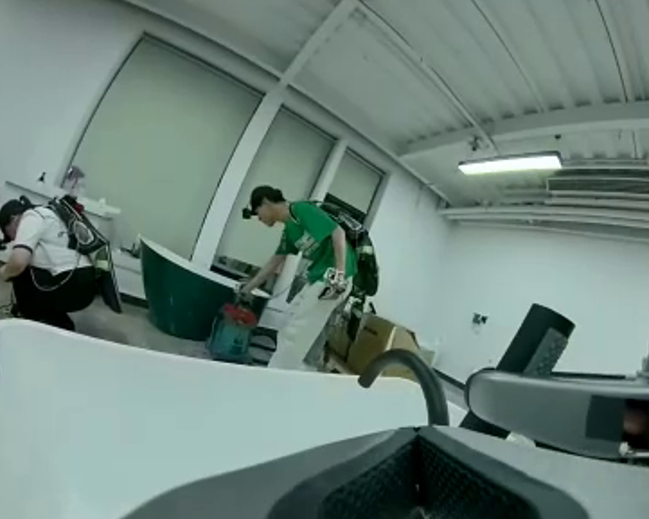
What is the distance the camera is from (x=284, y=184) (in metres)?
3.356

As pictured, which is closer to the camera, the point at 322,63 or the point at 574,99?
the point at 574,99

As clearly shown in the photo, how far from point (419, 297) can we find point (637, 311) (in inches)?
120.63

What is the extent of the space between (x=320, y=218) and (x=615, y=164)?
266.9 centimetres

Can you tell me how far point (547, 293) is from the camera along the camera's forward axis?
2.563 meters

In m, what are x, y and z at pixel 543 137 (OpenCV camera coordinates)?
(2.032, -1.308, 2.016)

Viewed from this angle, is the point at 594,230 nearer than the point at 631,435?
No

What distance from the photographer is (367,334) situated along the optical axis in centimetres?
274.9

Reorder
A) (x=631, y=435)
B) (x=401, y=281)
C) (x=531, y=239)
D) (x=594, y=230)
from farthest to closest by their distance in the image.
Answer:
1. (x=401, y=281)
2. (x=531, y=239)
3. (x=594, y=230)
4. (x=631, y=435)

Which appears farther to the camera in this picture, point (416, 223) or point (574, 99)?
point (416, 223)

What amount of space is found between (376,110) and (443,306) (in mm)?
2943

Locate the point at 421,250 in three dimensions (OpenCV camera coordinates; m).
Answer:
(1.500, -0.165, 4.088)

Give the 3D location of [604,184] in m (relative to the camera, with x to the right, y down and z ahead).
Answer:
(2.633, -0.877, 1.734)

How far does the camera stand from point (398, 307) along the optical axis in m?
3.999

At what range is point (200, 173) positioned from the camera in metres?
2.970

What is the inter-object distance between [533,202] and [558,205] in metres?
0.459

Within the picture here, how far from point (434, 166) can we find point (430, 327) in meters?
2.489

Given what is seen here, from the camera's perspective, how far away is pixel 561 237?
260.0 centimetres

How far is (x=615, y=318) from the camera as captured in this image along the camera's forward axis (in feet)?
5.787

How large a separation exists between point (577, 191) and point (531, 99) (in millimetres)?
1124

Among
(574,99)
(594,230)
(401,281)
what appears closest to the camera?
(574,99)

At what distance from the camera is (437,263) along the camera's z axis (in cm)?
425.5

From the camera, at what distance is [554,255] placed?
261.8cm
